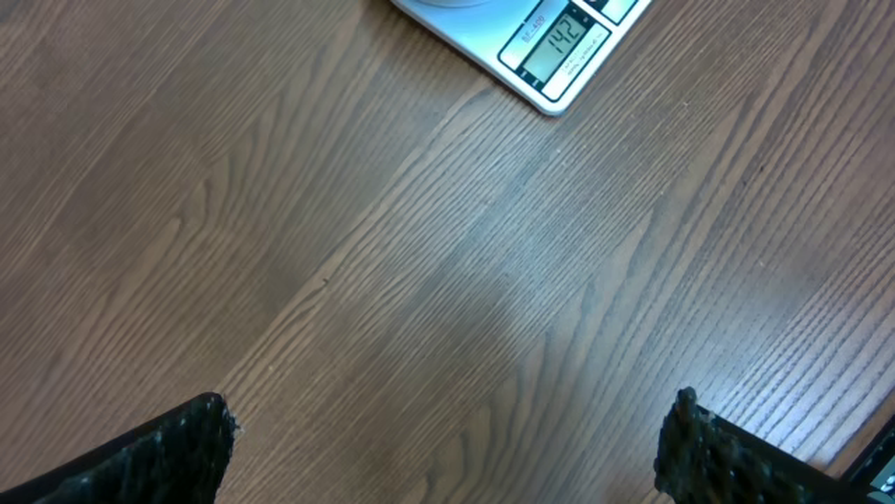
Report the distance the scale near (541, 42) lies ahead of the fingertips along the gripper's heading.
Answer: Estimated 29.3 centimeters.
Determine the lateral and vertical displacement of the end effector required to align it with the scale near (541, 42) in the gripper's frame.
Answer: The gripper should go 6.8 centimeters right and 6.5 centimeters up.
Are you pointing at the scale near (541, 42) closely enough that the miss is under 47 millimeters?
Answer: No.
